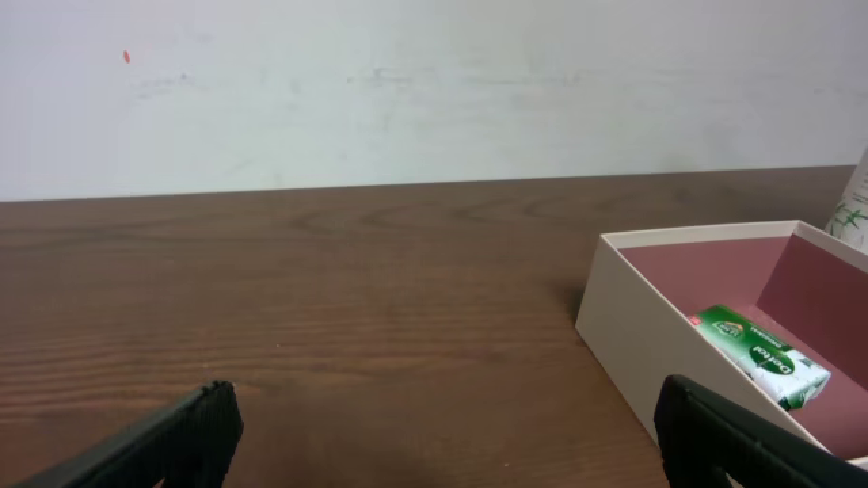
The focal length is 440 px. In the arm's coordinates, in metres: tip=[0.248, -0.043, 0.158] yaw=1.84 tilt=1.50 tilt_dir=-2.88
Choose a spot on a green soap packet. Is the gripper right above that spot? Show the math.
Green soap packet: at (784, 373)
Spot straight below the gripper: below the picture
Error right in the picture ≈ 0.237 m
Error up in the picture ≈ 0.141 m
Picture right, in the arm's axes = (cos(yaw), sin(yaw)) = (cos(1.84), sin(1.84)) = (-0.266, 0.964)
Picture up, in the arm's axes = (-sin(yaw), cos(yaw)) = (-0.964, -0.266)
Move = error right · picture right + error up · picture up = 0.237 · (-0.266, 0.964) + 0.141 · (-0.964, -0.266) = (-0.199, 0.191) m
New position = tip + move = (0.248, -0.043) + (-0.199, 0.191) = (0.049, 0.148) m
Distance to move = √((-0.199)² + 0.191²) = 0.276 m
Lined up (within 0.02 m)? 0.276 ≥ 0.02, so no
